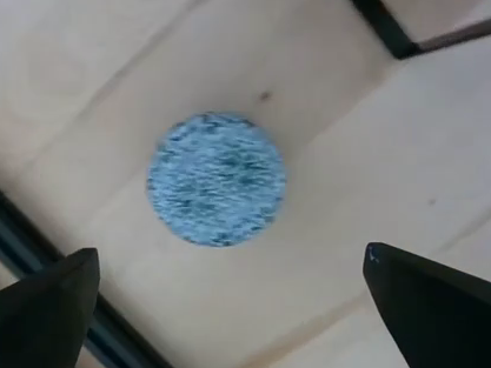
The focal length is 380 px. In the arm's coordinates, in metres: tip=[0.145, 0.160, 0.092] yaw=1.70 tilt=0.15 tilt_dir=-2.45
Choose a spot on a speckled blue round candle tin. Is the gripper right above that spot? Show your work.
Speckled blue round candle tin: pixel (217, 180)
Where the gripper would land: (228, 203)
Gap right in the image: about -0.005 m
Gap up in the image: about 0.010 m
Image right, in the arm's axes = (cos(yaw), sin(yaw)) = (cos(1.70), sin(1.70)) = (-0.129, 0.992)
Image up, in the arm's axes = (-sin(yaw), cos(yaw)) = (-0.992, -0.129)
Move = gap right * image right + gap up * image up = -0.005 * (-0.129, 0.992) + 0.010 * (-0.992, -0.129) = (-0.009, -0.006) m
New position = tip + move = (0.145, 0.160) + (-0.009, -0.006) = (0.136, 0.154) m
Distance to move = sqrt((-0.009)^2 + (-0.006)^2) = 0.011 m
Lined up (within 0.02 m)? 0.011 < 0.02, so yes
